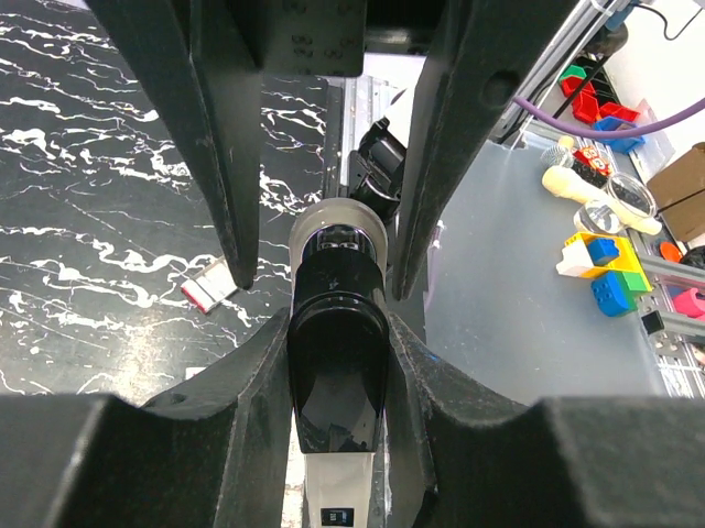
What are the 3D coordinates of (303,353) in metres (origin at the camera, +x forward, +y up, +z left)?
(0.100, -0.020, 0.009)

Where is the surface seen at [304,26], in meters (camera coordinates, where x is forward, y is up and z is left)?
(0.123, 0.069, 0.011)

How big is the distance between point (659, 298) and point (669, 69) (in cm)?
242.8

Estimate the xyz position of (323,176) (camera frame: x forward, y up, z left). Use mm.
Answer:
(602, 127, 29)

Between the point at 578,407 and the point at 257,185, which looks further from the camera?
the point at 257,185

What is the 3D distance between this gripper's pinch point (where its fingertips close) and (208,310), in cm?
33.4

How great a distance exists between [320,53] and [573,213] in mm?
732

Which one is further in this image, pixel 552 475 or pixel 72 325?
pixel 72 325

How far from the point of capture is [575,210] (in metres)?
0.749

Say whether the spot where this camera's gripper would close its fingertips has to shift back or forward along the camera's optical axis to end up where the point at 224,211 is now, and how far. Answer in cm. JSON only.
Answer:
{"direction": "back", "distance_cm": 2.1}

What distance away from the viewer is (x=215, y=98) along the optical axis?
106 mm

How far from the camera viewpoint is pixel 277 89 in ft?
2.173

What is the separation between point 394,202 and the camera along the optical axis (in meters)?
0.544

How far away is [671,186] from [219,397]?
2750 millimetres

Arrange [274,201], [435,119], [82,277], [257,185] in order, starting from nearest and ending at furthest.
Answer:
[435,119]
[257,185]
[82,277]
[274,201]

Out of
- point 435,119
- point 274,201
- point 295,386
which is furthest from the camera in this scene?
point 274,201

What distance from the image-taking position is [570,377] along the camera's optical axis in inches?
22.27

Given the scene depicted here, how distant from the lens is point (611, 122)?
2.487 m

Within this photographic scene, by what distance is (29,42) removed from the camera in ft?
1.825

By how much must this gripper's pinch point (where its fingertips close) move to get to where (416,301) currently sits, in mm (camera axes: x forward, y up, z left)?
(398, -25, -94)

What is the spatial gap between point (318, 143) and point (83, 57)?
0.334m

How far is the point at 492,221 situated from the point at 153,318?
1.639ft

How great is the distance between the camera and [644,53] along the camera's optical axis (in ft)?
8.430

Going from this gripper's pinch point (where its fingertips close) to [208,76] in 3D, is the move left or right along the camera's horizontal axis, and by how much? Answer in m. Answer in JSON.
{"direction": "left", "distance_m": 0.030}

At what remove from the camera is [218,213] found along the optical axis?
0.129m

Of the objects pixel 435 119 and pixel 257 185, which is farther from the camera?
pixel 257 185
